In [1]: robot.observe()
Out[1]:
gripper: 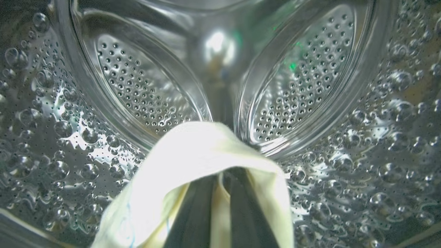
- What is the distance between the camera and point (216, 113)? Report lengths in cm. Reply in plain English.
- It's about 32.1 cm away.
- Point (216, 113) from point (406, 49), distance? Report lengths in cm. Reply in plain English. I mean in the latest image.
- ~30.0 cm
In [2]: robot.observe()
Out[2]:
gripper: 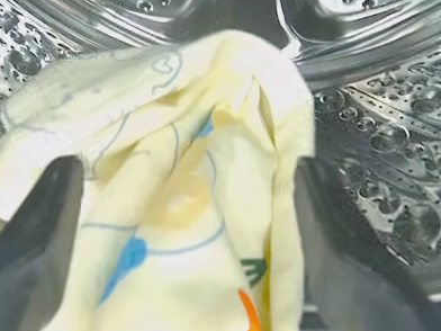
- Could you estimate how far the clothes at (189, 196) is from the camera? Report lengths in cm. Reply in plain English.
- About 18.7 cm from the camera.
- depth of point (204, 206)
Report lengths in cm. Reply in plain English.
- It's about 18.4 cm away.
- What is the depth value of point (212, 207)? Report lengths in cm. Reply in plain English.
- It's 18.5 cm away.
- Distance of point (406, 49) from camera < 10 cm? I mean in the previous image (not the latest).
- No.
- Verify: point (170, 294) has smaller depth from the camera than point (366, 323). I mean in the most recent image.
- No.
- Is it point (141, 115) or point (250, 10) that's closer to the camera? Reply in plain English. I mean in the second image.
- It's point (141, 115).
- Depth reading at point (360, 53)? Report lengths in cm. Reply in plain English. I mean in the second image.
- 44.6 cm from the camera.
